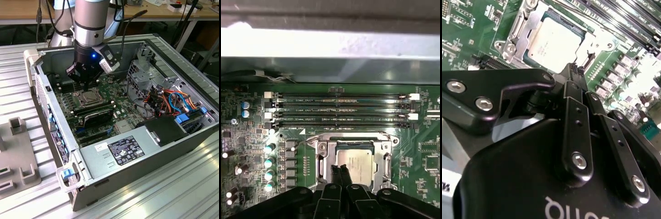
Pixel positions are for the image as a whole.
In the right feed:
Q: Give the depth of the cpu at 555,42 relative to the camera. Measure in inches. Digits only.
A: 6.7
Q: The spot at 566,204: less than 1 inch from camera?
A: Nope.
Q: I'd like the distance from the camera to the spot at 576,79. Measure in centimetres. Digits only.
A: 14.5
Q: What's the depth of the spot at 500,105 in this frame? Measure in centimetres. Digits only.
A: 7.9
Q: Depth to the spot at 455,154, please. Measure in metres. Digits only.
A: 0.073
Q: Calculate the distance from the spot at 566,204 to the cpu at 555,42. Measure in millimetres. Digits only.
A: 146
